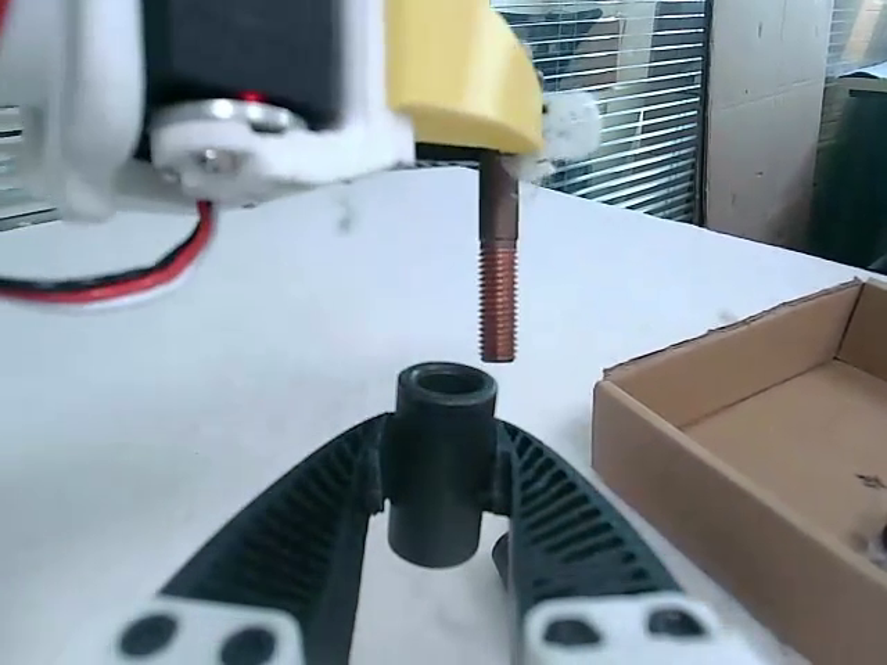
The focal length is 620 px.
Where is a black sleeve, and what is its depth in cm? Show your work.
Position in the image: (444, 466)
Endpoints: (429, 567), (447, 362)
Size in pixels = √((447 − 429)² + (567 − 362)²) = 206 px
Actual size ≈ 4.1 cm
Depth = focal length × actual size / size in pixels = 620 × 4.1 / 206 = 12.3 cm
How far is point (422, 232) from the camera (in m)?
0.44
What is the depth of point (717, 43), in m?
1.07
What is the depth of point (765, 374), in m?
0.27
